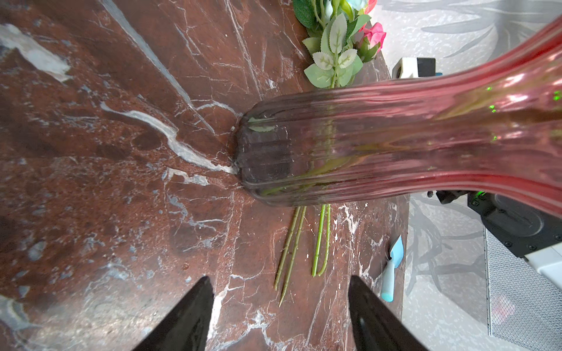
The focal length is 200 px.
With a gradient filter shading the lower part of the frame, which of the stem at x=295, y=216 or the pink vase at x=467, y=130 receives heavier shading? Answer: the stem
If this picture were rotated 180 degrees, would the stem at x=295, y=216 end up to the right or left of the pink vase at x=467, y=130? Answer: right
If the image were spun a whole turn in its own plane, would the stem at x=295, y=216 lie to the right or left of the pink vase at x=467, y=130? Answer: left
